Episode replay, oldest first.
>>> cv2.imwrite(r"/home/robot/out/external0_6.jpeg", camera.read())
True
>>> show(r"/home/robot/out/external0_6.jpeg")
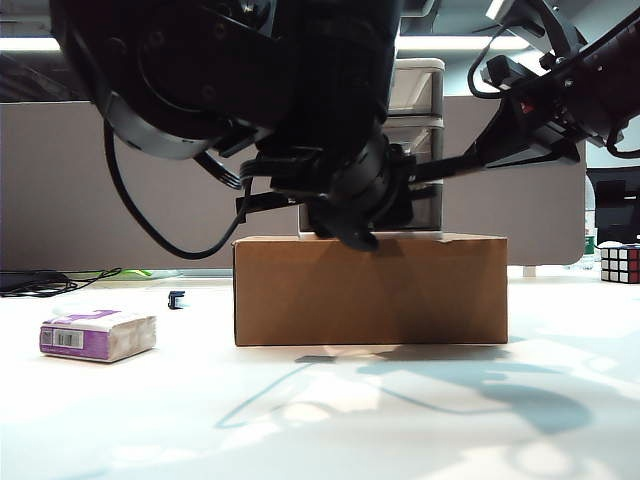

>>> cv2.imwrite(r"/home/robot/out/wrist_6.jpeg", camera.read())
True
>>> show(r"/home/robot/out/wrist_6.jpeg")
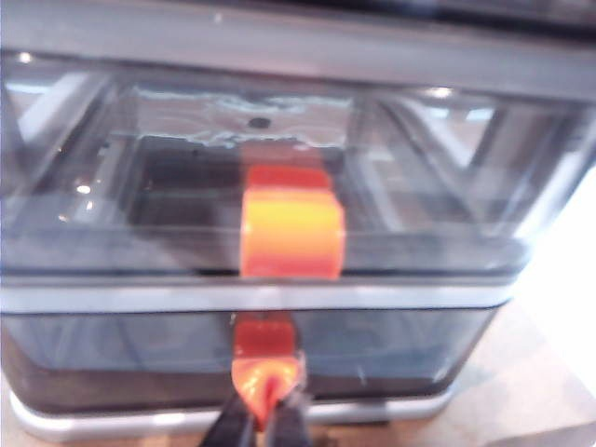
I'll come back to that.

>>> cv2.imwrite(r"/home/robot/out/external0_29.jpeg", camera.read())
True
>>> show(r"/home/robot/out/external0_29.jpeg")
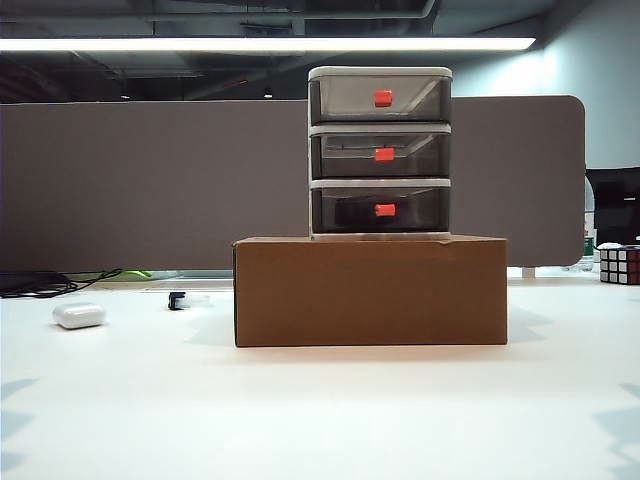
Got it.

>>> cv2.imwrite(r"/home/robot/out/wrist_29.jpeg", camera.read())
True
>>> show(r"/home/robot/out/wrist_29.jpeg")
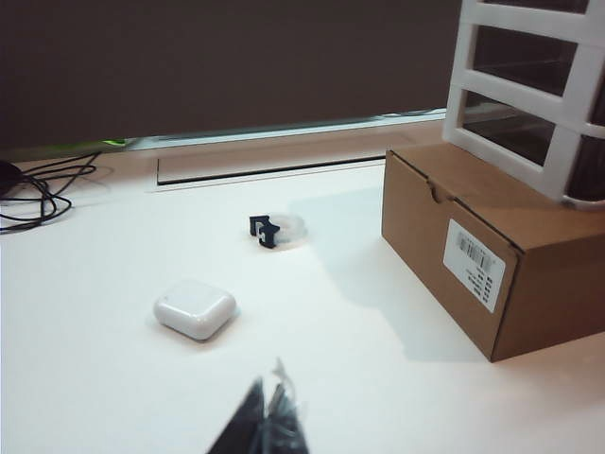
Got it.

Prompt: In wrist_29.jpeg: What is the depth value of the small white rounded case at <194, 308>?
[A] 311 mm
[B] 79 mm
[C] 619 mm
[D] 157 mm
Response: A

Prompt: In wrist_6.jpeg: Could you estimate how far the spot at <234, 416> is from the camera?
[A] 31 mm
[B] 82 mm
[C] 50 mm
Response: B

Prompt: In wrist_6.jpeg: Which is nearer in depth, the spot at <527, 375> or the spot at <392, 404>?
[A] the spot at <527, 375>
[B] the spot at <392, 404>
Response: B

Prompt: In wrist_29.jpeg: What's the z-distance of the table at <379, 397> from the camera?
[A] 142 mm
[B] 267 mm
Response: B

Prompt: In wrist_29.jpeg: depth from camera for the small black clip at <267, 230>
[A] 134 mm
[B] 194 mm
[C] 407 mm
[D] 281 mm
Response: C

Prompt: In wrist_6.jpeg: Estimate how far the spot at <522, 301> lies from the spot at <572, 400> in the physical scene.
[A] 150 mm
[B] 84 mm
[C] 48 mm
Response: B

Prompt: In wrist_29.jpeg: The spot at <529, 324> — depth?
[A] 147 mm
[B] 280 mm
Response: B

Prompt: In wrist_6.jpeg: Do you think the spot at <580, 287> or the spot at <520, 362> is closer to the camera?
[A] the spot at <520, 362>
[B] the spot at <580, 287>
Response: A

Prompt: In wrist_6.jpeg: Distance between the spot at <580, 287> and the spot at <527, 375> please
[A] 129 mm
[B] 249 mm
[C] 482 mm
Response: A

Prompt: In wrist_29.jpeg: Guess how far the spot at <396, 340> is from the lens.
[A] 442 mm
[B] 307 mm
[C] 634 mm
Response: B

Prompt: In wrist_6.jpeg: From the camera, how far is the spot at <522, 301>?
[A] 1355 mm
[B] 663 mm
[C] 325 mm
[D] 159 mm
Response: C

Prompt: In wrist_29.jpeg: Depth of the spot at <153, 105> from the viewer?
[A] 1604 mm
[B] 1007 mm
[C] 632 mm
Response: C

